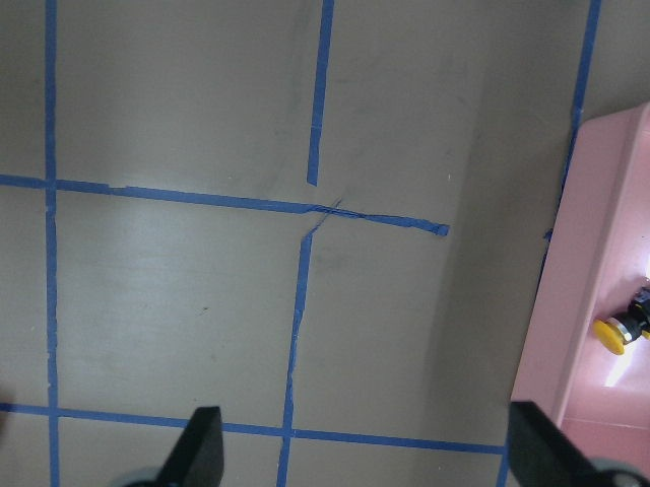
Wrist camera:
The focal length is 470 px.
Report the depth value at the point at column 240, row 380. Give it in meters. 0.484
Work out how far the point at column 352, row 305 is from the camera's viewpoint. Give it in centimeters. 46.9
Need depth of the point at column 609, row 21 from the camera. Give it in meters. 0.419
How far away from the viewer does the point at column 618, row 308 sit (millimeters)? 470
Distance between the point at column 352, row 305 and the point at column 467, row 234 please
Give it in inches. 5.2
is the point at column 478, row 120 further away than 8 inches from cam Yes.
